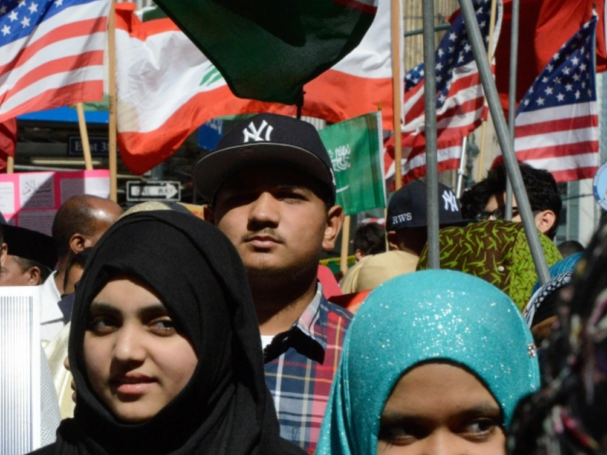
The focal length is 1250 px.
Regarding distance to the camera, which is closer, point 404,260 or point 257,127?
point 257,127

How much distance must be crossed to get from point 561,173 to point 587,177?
0.42 m

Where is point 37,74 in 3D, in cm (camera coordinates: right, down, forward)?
(-179, -103, 834)

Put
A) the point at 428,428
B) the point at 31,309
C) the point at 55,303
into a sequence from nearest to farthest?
the point at 428,428 → the point at 31,309 → the point at 55,303

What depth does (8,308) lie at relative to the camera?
342 centimetres

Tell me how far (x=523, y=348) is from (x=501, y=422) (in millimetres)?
147

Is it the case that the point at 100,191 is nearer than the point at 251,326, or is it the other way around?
the point at 251,326

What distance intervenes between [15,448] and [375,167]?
533 cm

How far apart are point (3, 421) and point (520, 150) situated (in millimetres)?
9716

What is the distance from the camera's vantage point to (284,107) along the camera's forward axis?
9.64 m

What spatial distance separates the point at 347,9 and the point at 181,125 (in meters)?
4.76

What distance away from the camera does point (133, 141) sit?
939cm

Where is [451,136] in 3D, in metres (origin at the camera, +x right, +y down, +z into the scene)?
(1.54, -0.95, 13.03)

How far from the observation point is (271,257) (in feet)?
11.7

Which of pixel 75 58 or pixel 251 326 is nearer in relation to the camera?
pixel 251 326

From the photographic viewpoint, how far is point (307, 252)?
3.64m

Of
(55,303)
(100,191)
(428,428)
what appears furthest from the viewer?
(100,191)

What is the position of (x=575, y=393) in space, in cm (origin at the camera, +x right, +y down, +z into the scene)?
(24, 14, 110)

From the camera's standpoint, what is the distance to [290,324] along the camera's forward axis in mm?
3556

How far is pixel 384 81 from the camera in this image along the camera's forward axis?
908 centimetres

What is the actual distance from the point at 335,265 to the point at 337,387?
10055 mm

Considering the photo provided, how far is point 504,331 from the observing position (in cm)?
231

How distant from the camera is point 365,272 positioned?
5.92 metres
